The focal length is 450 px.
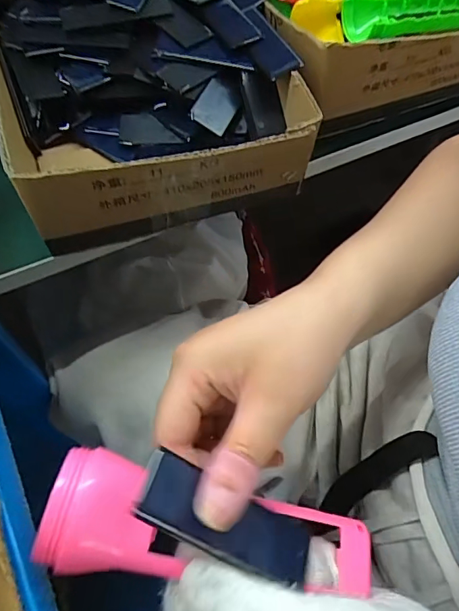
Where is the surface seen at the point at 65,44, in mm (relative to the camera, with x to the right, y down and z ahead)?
(-136, -216, 379)

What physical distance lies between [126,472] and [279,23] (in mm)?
372

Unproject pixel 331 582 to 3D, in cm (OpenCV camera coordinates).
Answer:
(4.8, 13.1, 21.0)

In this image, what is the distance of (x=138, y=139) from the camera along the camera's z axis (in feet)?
1.239

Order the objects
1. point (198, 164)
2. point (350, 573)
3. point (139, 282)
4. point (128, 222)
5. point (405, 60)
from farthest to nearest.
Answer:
point (139, 282) > point (405, 60) > point (128, 222) > point (198, 164) > point (350, 573)

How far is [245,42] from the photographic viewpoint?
370mm

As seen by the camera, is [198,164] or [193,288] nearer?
[198,164]

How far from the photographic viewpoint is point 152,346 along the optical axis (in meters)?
0.435

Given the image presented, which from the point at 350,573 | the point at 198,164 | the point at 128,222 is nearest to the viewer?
the point at 350,573

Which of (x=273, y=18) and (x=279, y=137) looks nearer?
(x=279, y=137)

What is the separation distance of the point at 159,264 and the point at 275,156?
240mm

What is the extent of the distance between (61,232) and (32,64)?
0.549 feet

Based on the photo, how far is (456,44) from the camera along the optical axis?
384mm

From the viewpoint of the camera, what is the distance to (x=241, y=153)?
30.6cm

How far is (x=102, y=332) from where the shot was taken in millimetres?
490

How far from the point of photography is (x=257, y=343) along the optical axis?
0.657ft

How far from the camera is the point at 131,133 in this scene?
0.382 m

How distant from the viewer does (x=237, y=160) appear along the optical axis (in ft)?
1.024

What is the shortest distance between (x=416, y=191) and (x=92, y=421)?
34.3 centimetres

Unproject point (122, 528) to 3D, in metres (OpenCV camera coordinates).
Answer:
(-0.046, 0.097, 0.198)

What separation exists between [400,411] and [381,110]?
283 mm

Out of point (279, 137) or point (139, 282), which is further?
point (139, 282)

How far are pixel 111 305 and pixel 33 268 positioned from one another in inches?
7.78
